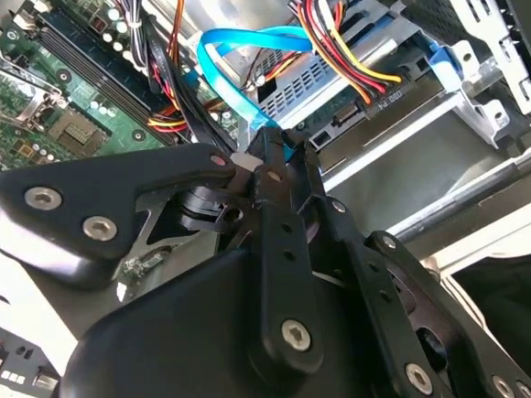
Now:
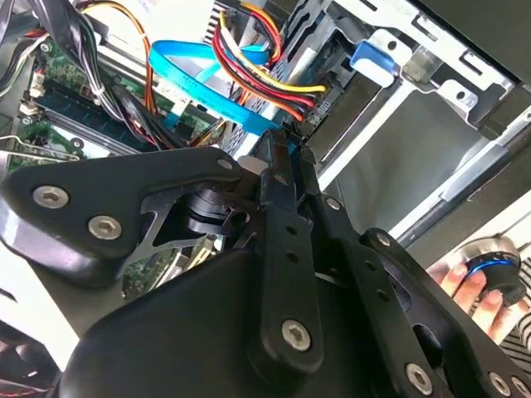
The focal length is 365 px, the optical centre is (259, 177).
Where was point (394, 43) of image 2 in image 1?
[469, 56]
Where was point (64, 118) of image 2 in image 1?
[68, 43]
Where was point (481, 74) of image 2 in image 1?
[528, 100]
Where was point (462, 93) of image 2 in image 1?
[500, 114]
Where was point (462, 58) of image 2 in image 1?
[521, 83]
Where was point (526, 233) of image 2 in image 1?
[449, 258]
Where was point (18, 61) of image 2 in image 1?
out of view
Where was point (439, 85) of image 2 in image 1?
[485, 102]
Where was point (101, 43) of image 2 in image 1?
out of view
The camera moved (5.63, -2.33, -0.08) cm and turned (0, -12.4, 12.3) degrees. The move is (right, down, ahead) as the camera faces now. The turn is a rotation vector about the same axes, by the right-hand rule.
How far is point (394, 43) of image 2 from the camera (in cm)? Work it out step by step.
Match in image 1: (469, 56)
Lens distortion: small
Without the rotation = (469, 56) rotated by (0, 12.4, -12.3) degrees = (552, -21)
Parallax in x = 552 - 394 = 158 px
Pixels from centre = 552 - 259 = 293 px
Depth = (focal length * move right - pixels from centre * move ahead) / parallax = (365 * 5.63 - 293 * (-0.08)) / 158 = (2054.95 - (-23.44)) / 158 = 2078.39 / 158 = 13.2 cm
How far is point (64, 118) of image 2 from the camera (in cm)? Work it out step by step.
Match in image 1: (68, 43)
Lens distortion: small
Without the rotation = (68, 43) rotated by (0, 12.4, -12.3) degrees = (138, 87)
Parallax in x = 138 - 64 = 74 px
Pixels from centre = 138 - 259 = -121 px
Depth = (focal length * move right - pixels from centre * move ahead) / parallax = (365 * 5.63 - (-121) * (-0.08)) / 74 = (2054.95 - 9.68) / 74 = 2045.27 / 74 = 27.6 cm
